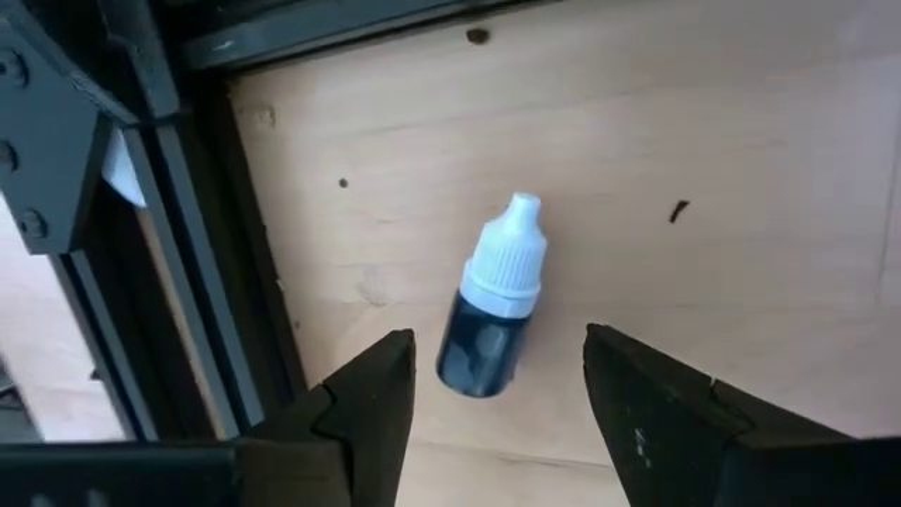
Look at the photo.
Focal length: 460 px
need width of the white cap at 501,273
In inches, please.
To fit around the white cap at 501,273, the fingers should spread 0.6 inches.
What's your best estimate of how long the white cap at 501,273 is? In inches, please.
Along its longest axis, the white cap at 501,273 measures 1.1 inches.
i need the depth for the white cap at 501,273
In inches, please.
Measured from the camera, the white cap at 501,273 is 3.9 inches away.
